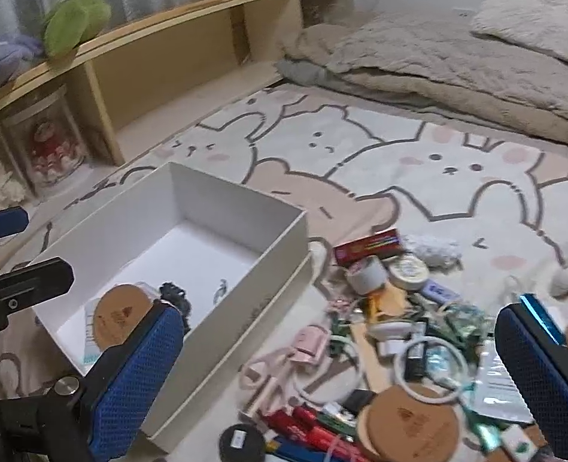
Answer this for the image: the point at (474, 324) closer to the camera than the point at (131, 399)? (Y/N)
N
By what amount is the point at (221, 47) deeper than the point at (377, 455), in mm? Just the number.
854
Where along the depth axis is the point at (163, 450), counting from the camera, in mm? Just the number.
338
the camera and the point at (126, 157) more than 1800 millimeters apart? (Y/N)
N
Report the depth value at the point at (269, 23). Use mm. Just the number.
1088
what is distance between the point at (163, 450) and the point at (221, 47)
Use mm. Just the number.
1170
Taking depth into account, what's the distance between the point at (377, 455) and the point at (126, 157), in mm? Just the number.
765
